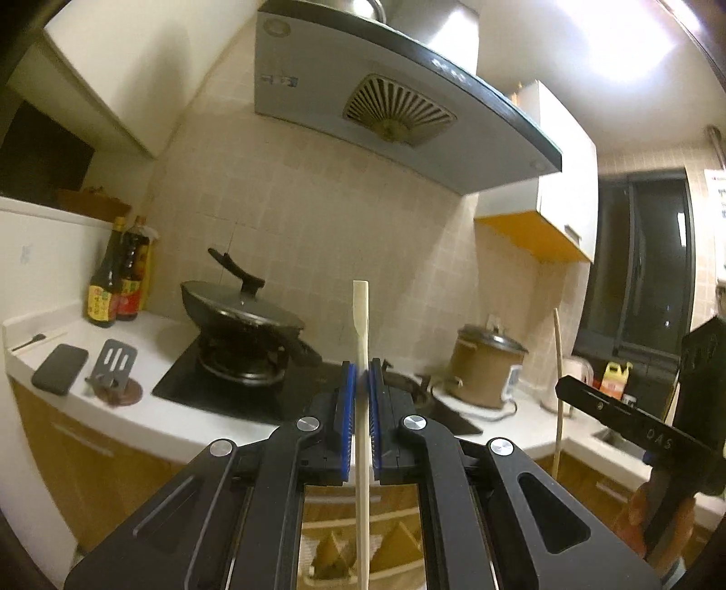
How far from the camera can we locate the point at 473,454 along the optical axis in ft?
0.237

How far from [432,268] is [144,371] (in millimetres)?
1004

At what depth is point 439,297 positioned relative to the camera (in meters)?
1.107

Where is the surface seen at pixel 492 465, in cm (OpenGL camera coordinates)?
(3.6, -4.6, -6.2)

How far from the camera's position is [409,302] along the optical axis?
1063 mm

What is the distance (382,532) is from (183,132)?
1169 mm

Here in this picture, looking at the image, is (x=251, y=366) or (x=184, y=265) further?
(x=184, y=265)

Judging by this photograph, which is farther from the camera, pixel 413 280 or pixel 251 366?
pixel 413 280

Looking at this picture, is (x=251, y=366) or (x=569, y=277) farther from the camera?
(x=569, y=277)

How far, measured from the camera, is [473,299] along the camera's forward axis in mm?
1169

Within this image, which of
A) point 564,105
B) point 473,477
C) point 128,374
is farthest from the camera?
point 564,105

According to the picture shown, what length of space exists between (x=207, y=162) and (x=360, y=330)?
0.940 metres

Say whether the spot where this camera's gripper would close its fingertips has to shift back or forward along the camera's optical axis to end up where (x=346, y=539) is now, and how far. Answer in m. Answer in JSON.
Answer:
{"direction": "forward", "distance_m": 0.093}

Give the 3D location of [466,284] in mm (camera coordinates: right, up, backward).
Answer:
(446, 70, -1145)

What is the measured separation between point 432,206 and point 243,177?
0.713 m

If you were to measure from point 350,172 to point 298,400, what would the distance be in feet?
2.500

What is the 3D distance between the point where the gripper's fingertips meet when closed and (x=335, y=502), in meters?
0.418

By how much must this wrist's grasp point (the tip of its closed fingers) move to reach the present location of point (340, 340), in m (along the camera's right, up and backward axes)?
(-0.076, -0.107, -0.863)

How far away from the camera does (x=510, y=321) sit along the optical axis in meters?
1.271

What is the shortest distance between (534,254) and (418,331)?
2.599ft

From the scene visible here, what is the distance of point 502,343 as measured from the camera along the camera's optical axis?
0.811 meters

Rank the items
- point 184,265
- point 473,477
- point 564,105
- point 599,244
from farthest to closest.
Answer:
1. point 599,244
2. point 564,105
3. point 184,265
4. point 473,477

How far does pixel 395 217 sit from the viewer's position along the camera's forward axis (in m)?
0.999

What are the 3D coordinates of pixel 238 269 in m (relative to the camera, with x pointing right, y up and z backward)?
(-0.263, 0.066, -0.551)

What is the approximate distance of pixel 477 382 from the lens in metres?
0.827

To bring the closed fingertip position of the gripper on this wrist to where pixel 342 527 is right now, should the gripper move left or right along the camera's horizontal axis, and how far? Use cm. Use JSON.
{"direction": "left", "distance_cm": 2.0}

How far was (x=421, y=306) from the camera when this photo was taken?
1084 millimetres
